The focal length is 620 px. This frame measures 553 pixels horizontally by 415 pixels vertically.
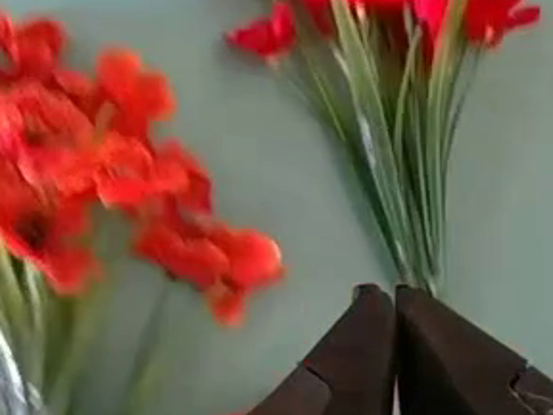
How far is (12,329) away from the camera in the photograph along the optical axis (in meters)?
0.184

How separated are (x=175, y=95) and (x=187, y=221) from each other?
1.94 inches

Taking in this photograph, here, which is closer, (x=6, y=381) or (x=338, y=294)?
(x=6, y=381)

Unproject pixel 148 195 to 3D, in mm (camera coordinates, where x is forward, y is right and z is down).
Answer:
(214, -42, -4)

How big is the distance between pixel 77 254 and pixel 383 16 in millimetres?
137

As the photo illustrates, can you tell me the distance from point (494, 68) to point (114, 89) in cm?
15.7

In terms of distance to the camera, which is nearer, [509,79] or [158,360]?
[158,360]

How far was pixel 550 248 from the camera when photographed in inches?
9.93

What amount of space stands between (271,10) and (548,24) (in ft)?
0.421

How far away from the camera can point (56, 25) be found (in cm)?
22.8

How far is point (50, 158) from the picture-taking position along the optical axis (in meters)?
0.191

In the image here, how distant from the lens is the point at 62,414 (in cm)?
20.4

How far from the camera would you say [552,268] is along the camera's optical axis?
0.251 m

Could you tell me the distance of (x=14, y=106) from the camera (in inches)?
7.51

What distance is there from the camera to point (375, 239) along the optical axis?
238 mm

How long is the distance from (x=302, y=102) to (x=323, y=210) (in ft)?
0.141

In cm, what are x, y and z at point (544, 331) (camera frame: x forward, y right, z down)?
(24.5, 11.0, 5.1)

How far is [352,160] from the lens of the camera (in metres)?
0.242

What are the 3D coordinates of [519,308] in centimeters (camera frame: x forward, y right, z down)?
(24.5, 9.9, 4.1)

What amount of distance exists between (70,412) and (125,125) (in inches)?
3.79

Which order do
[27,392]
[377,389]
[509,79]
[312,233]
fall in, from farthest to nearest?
[509,79] > [312,233] > [27,392] > [377,389]

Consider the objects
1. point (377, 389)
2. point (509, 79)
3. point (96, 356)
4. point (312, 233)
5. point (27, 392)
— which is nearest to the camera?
point (377, 389)

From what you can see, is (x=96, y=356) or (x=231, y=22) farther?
(x=231, y=22)
